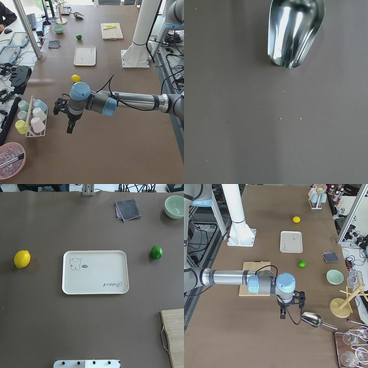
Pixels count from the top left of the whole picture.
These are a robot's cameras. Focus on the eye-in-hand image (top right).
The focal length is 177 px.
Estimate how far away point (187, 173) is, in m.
0.360
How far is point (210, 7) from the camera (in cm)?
36.0
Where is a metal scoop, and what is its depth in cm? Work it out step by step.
Position in the image: (295, 31)
Endpoints: (267, 33), (316, 34)
Apparent span = √((316 − 267)² + (34 − 33)²) = 49 px
Physical span ≈ 8.8 cm
Distance = focal length × physical span ÷ apparent span = 177 × 8.8 ÷ 49 = 31.8 cm
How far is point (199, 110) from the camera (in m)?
0.359
